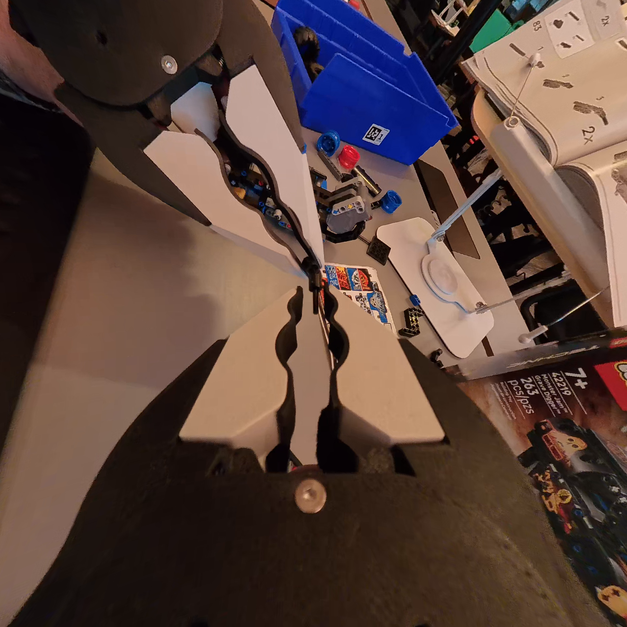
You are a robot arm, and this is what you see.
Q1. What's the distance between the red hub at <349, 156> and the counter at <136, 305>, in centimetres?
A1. 37.1 cm

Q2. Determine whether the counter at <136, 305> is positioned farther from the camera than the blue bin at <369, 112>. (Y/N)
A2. N

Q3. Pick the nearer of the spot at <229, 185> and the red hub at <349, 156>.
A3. The spot at <229, 185>

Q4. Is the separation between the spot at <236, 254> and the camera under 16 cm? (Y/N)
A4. N

